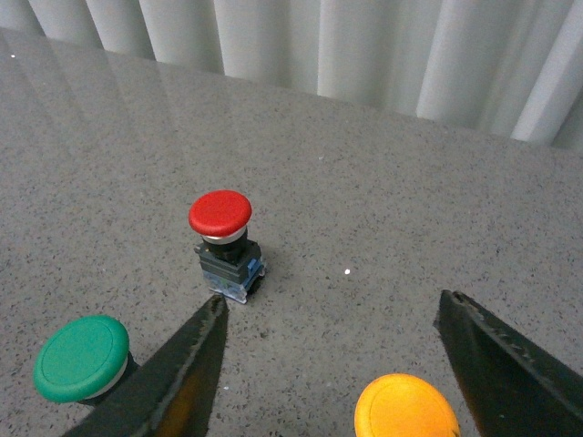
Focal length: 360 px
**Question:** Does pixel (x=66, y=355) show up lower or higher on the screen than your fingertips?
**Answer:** lower

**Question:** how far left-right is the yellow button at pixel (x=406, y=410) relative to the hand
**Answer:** right: 3.7cm

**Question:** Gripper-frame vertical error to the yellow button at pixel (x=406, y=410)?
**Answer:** down: 6.4cm

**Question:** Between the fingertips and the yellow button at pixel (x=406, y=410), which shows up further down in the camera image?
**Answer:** the yellow button at pixel (x=406, y=410)

